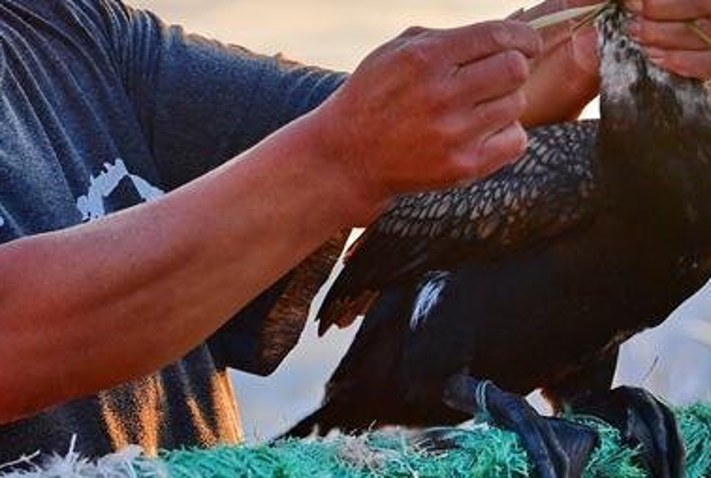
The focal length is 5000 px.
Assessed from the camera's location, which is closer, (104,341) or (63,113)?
(104,341)

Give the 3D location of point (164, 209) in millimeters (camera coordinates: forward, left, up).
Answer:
(4617, 176, 27)

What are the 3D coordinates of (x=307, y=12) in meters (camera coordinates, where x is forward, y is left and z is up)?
(21.11, 0.20, 0.96)

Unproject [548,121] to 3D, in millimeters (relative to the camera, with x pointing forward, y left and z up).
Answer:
(5862, -226, 138)

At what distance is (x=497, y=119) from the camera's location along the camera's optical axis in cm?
446

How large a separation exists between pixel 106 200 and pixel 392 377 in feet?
1.28

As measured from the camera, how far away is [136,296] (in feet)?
15.1

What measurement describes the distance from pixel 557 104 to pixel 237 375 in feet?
12.2

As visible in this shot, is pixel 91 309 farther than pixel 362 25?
No

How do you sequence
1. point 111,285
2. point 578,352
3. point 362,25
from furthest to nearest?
point 362,25 > point 578,352 > point 111,285

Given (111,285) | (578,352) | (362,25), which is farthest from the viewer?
(362,25)

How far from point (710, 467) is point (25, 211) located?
80 centimetres

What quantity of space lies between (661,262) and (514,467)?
21.0 inches

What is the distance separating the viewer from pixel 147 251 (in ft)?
15.0

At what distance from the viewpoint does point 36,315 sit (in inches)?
180

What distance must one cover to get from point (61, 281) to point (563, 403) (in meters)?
1.17

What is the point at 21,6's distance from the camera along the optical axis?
601 cm

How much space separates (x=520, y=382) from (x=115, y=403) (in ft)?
1.46

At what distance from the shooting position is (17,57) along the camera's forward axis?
19.0 ft

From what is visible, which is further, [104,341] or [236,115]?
[236,115]

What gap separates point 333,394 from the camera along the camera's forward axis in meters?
5.96

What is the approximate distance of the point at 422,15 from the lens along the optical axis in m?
20.6

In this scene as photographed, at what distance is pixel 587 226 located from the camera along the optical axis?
549cm
